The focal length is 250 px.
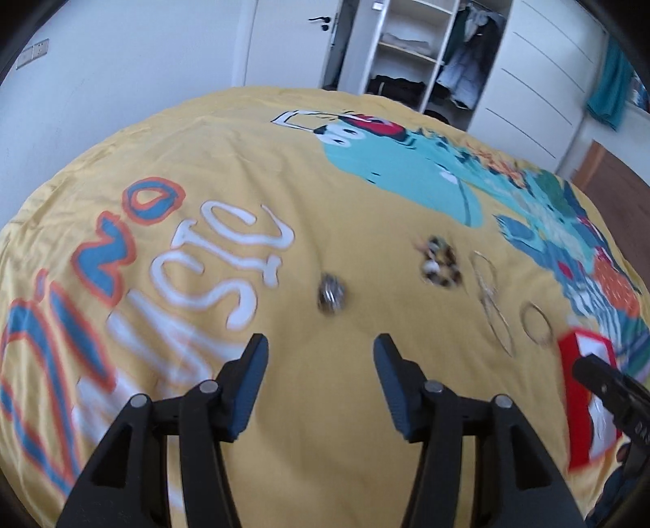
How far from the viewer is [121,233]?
202mm

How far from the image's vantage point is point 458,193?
41.2 centimetres

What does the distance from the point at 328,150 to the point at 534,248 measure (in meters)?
0.446

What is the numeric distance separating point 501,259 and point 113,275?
1.591ft

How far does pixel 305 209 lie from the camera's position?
28.1cm

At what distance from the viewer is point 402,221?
304 mm

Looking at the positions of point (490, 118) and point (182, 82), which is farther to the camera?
point (182, 82)

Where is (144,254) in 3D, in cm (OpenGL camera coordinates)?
(-16.7, 1.8, -19.3)

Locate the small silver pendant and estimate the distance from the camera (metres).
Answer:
[330,292], 0.222 metres

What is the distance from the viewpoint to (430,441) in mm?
51

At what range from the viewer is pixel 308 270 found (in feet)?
0.756

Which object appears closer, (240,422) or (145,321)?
(240,422)

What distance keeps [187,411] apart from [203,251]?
0.177 metres

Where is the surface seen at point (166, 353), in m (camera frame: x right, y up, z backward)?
(-0.109, -0.056, -0.144)

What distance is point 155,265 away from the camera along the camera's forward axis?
0.620 ft

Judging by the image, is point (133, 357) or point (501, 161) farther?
point (501, 161)

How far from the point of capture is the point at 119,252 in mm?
186

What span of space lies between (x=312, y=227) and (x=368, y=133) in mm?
396
